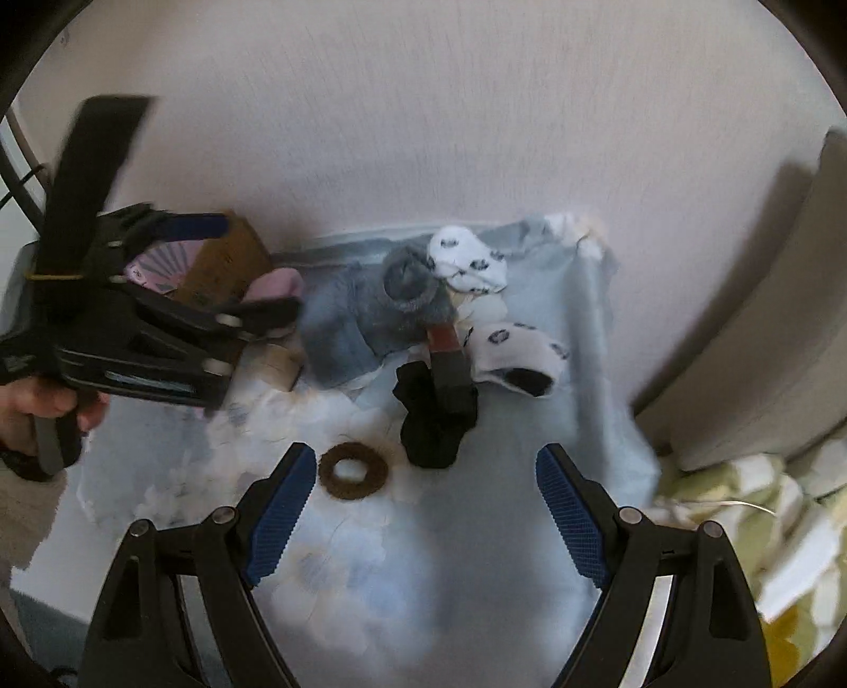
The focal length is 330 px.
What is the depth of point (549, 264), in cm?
23.8
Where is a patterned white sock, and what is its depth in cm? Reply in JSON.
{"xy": [475, 268], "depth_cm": 22.8}
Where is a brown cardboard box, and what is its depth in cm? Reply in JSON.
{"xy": [222, 273], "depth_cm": 25.7}
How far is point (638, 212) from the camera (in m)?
0.181
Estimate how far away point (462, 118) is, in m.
0.166
